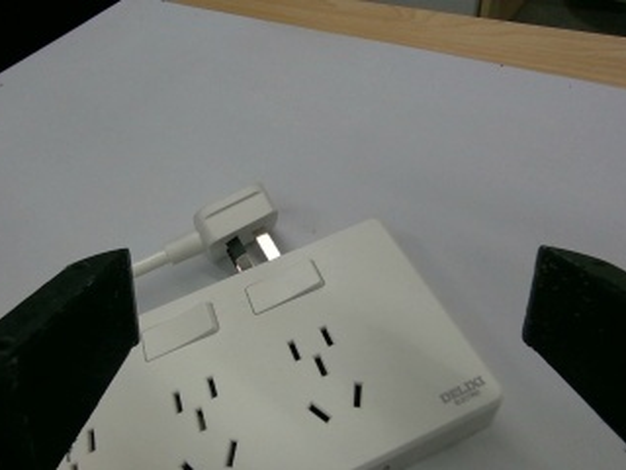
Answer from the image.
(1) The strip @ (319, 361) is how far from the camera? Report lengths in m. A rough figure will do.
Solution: 0.15 m.
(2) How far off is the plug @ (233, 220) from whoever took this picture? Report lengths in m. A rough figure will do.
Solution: 0.18 m.
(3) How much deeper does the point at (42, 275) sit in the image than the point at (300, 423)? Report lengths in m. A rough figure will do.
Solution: 0.08 m.
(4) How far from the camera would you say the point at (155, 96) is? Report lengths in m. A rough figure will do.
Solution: 0.32 m.
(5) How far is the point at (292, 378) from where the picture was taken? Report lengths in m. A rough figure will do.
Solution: 0.14 m.
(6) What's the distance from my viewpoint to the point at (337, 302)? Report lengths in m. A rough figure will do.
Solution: 0.16 m.
